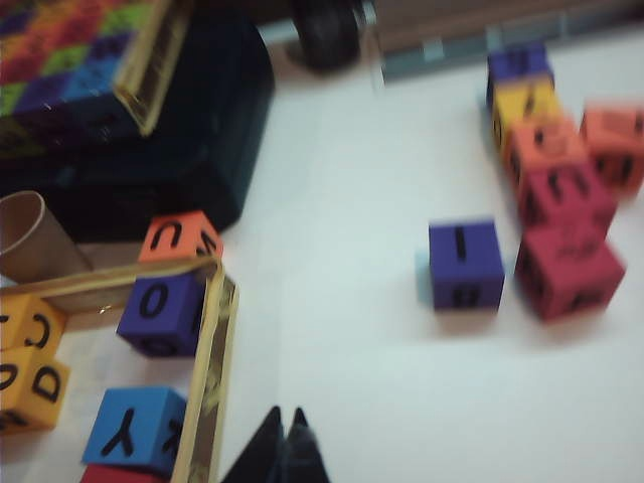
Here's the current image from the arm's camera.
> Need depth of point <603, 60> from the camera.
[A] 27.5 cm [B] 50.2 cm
B
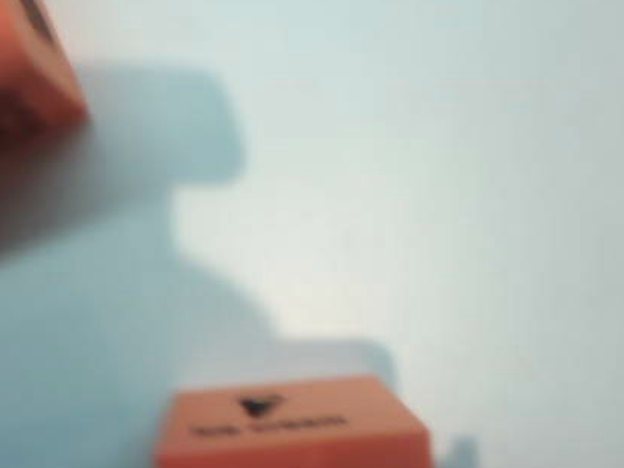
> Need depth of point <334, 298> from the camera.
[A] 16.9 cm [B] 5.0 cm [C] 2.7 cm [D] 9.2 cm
A
